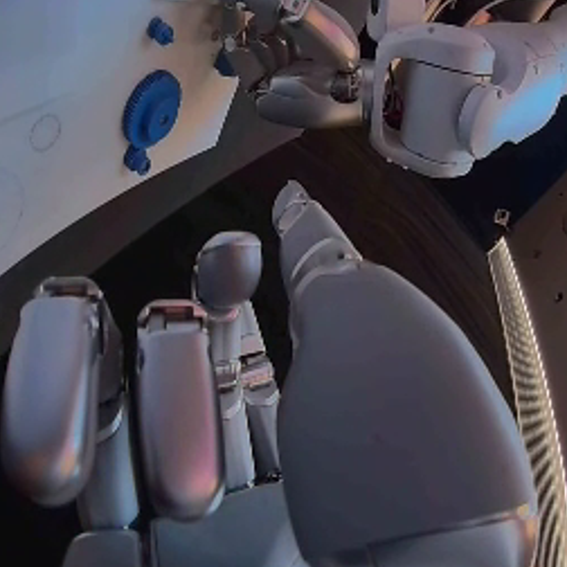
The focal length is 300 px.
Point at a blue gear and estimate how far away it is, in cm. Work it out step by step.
Position in the image: (154, 106)
Edges: (134, 144), (170, 73)
Span in pixels = sqrt((170 - 134)**2 + (144 - 73)**2) = 80 px
True span ~ 5.7 cm
Depth = focal length * true span / span in pixels = 300 * 5.7 / 80 = 21.4 cm
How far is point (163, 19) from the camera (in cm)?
17.5
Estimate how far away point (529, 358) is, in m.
1.65
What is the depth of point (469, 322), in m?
1.68
